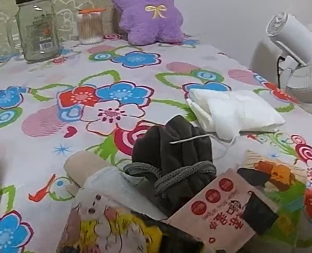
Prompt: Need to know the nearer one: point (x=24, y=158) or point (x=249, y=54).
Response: point (x=24, y=158)

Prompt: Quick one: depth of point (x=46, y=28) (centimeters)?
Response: 43.5 cm

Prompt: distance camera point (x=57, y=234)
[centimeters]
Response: 14.8 cm

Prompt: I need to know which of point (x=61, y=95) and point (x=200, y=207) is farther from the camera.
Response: point (x=61, y=95)

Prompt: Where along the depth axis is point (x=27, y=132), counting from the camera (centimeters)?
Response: 25.1 cm

